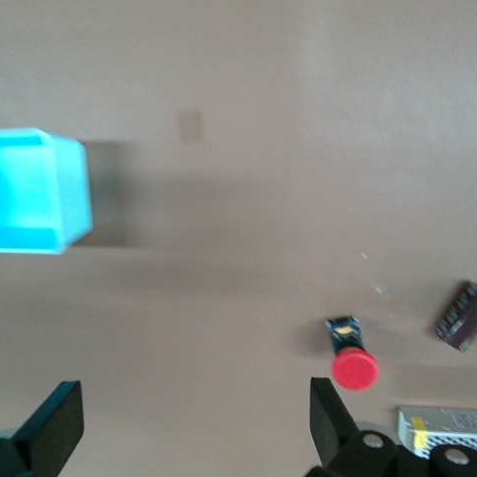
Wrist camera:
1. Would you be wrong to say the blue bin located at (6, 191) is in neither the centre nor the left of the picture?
yes
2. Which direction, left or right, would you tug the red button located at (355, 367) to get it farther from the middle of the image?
right
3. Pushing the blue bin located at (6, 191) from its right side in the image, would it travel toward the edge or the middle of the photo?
the edge
